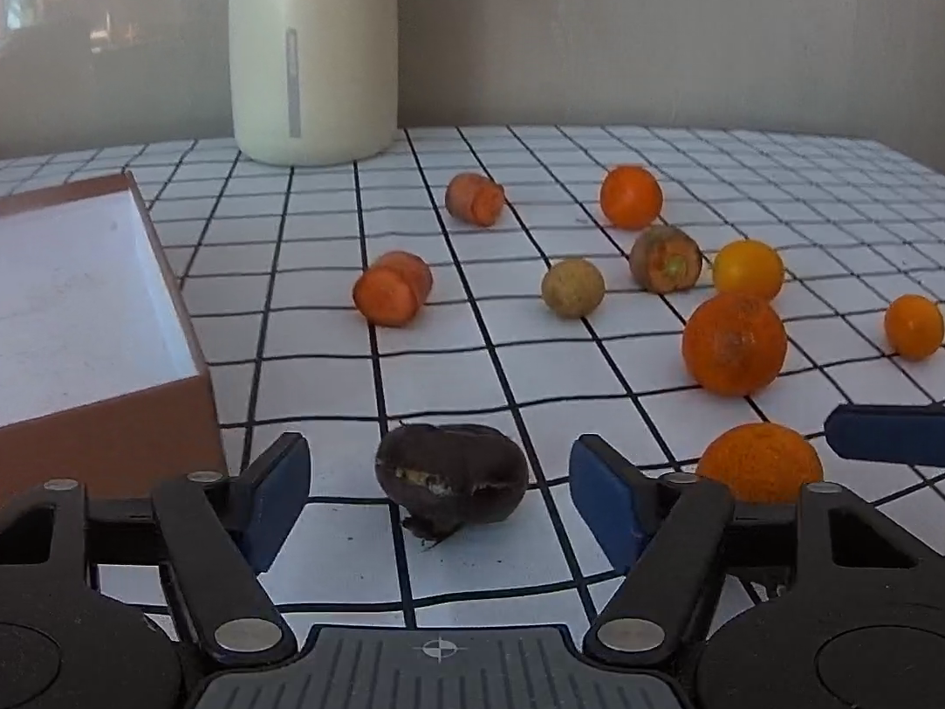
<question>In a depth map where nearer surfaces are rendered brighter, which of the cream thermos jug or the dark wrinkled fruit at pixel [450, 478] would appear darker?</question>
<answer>the cream thermos jug</answer>
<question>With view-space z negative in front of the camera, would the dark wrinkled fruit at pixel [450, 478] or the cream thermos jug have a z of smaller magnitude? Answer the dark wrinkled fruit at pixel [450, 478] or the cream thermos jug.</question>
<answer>the dark wrinkled fruit</answer>
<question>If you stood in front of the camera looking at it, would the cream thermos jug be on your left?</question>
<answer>no</answer>
